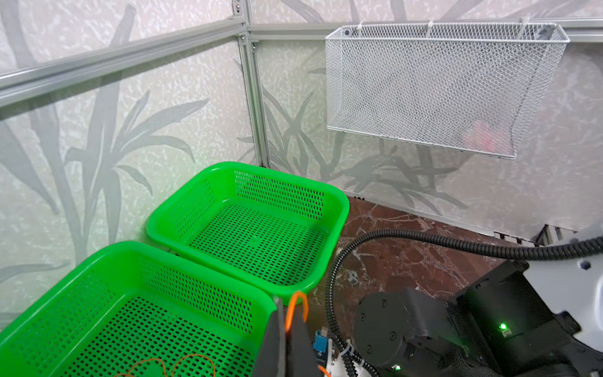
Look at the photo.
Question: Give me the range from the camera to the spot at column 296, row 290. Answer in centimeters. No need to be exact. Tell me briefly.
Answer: 40 centimetres.

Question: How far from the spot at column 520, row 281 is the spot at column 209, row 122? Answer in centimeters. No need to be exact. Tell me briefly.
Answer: Straight line: 63 centimetres.

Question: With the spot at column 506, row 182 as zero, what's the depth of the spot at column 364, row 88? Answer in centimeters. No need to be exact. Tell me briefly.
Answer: My estimate is -9 centimetres.

